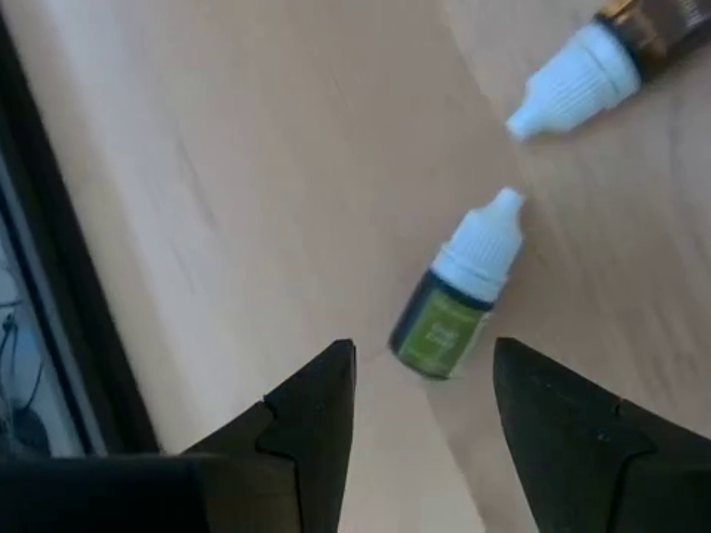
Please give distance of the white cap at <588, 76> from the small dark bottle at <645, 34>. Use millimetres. 12 mm.
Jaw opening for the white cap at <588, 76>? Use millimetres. 14 mm.
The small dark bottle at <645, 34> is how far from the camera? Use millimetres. 91 mm.
